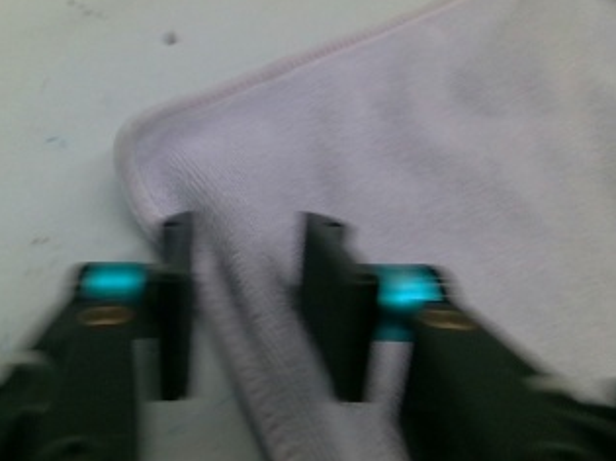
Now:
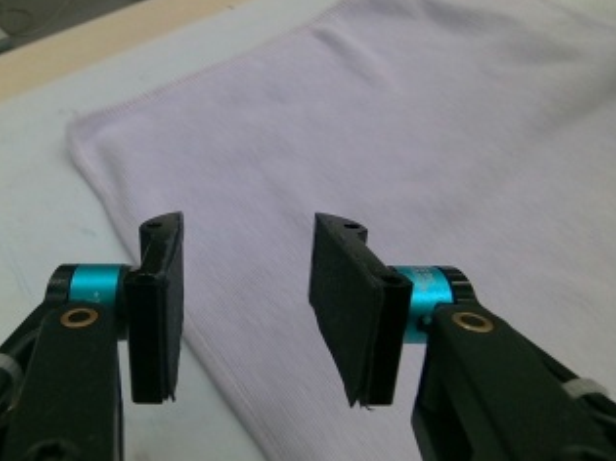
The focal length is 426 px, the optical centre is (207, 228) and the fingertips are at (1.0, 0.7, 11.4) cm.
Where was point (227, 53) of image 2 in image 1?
out of view
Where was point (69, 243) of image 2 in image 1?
[26, 153]
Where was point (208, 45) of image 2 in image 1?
out of view
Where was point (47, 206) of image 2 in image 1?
[1, 99]
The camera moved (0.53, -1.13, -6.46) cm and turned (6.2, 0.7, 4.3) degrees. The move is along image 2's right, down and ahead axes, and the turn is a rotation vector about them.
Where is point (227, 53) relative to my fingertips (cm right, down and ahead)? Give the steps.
In image 1: out of view, so can't triangulate
Depth by eye ≈ 27.7 cm
Right of the camera = (x - centre x) × depth / focal length = (227 - 207) × 27.7 / 426 = 1.3 cm
Down from the camera = (y - centre y) × depth / focal length = (53 - 228) × 27.7 / 426 = -11.4 cm
Offset = (right, down, depth) - fingertips = (1.3, -11.4, 27.7) - (1.0, 0.7, 11.4) = (0.3, -12.1, 16.3) cm
Between the fingers? no
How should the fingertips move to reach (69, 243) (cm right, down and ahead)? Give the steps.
In image 1: (26, 153)
Lens distortion: small
Without the rotation = (26, 153) rotated by (-6.2, -0.7, -4.3) degrees = (19, 213)
Disparity in x = 19 - 69 = -50 px
Pixels from centre = 19 - 207 = -188 px
Depth = (focal length × move right - pixels from centre × move ahead) / disparity = (426 × 0.53 - (-188) × (-6.46)) / (-50) = (225.78 - 1214.48) / (-50) = -988.7 / (-50) = 19.8 cm
Right of the camera = (x - centre x) × depth / focal length = (69 - 207) × 19.8 / 426 = -6.4 cm
Down from the camera = (y - centre y) × depth / focal length = (243 - 228) × 19.8 / 426 = 0.7 cm
Offset = (right, down, depth) - fingertips = (-6.4, 0.7, 19.8) - (1.0, 0.7, 11.4) = (-7.4, 0.0, 8.4) cm
Between the fingers? no
